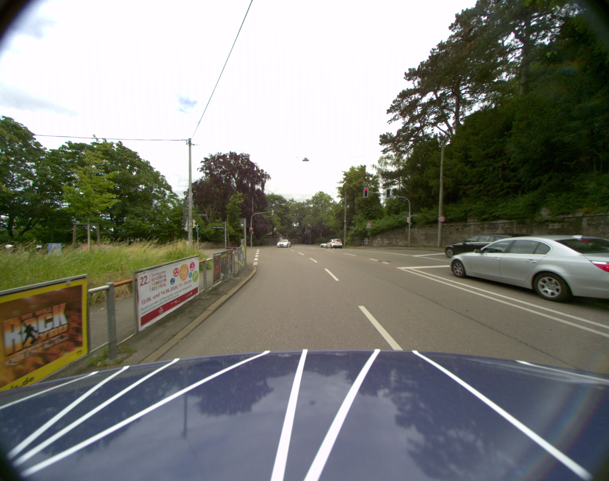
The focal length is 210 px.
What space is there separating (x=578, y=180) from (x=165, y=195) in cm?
3944

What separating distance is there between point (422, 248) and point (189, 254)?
21331 millimetres

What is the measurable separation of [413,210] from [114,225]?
34200mm

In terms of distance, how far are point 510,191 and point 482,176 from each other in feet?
8.14

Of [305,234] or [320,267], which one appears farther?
[305,234]

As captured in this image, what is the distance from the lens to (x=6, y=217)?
1906 centimetres

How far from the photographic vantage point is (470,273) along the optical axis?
6986mm

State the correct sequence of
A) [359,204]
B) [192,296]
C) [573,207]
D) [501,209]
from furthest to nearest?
[359,204] > [501,209] > [573,207] > [192,296]

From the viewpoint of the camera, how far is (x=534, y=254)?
5334 millimetres

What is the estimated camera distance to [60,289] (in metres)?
4.28

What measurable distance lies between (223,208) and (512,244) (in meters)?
37.8

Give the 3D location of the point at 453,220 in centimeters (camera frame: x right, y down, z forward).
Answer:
(1354, -204, 1960)

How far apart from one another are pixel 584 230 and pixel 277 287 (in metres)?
15.0

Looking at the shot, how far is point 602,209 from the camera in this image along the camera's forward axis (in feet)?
32.0

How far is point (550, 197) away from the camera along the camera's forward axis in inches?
460

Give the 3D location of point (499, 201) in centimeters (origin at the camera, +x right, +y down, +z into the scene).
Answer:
(1396, -299, 1542)

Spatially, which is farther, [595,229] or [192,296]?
[595,229]

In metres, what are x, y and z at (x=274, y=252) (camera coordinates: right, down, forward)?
(-3.60, 1.08, 24.89)

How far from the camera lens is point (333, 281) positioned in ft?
27.2

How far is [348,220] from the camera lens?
39302mm

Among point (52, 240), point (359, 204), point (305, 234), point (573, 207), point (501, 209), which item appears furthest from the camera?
point (305, 234)

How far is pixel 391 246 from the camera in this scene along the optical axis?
26318mm
